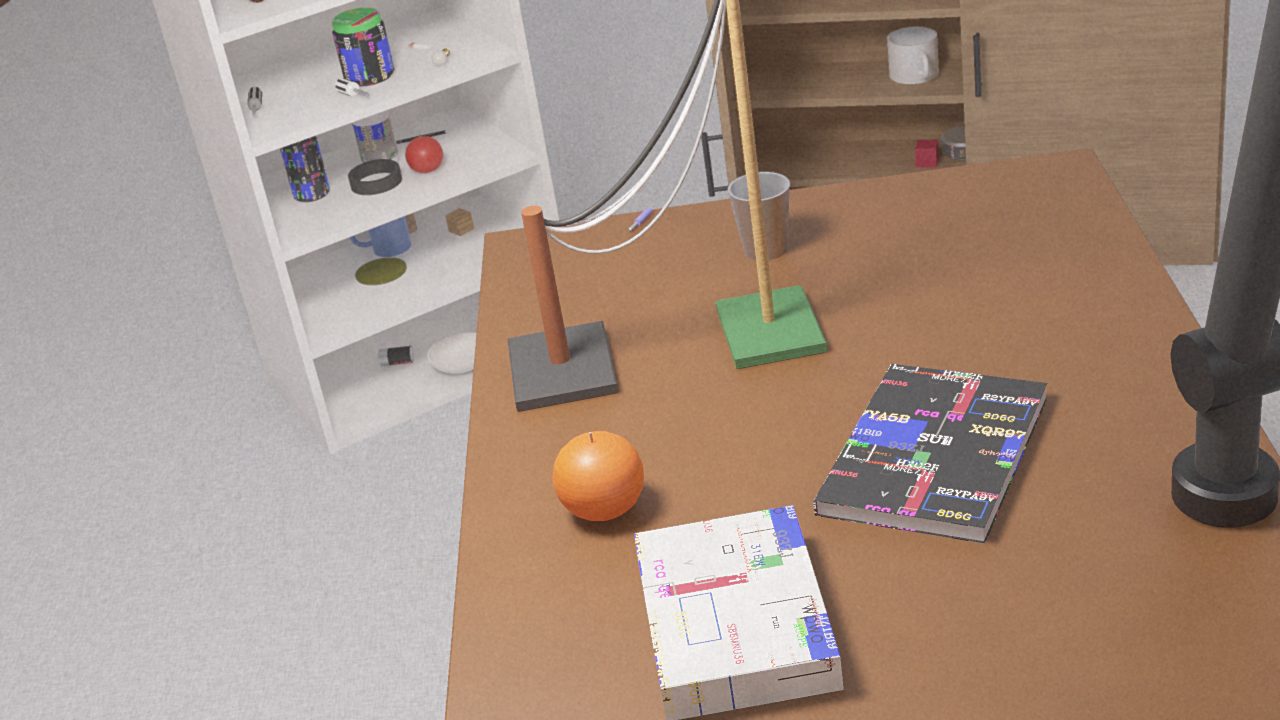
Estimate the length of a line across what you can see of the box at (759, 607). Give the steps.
Real size: about 13.7 cm
Edges: (650, 627), (821, 597)
Apparent size = sqrt((821 - 650)^2 + (627 - 597)^2) = 174 px
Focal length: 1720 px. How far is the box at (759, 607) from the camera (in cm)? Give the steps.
Distance from the camera = focal length * real size / apparent size = 1720 * 13.7 / 174 = 135.4 cm
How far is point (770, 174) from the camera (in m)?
1.904
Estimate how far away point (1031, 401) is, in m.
1.582
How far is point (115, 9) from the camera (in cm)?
527.2
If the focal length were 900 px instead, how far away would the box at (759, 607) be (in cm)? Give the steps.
Distance from the camera = focal length * real size / apparent size = 900 * 13.7 / 174 = 70.9 cm
